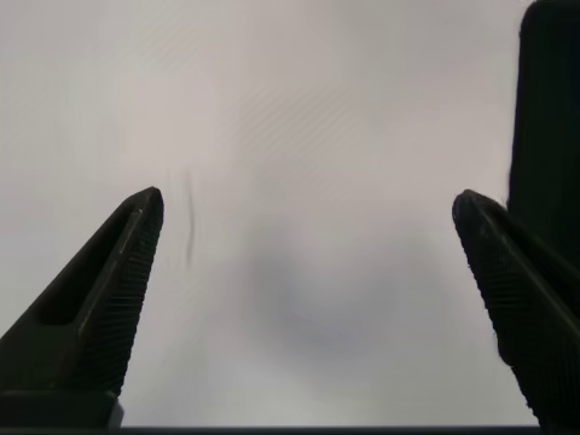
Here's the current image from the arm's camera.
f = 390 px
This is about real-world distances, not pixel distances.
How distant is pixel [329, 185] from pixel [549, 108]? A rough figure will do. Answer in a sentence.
The distance of pixel [549, 108] from pixel [329, 185] is about 16 cm.
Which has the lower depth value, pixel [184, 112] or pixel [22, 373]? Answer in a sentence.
Between pixel [184, 112] and pixel [22, 373], the one that comes first in depth is pixel [22, 373].
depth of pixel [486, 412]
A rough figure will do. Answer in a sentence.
Pixel [486, 412] is at a depth of 27 cm.
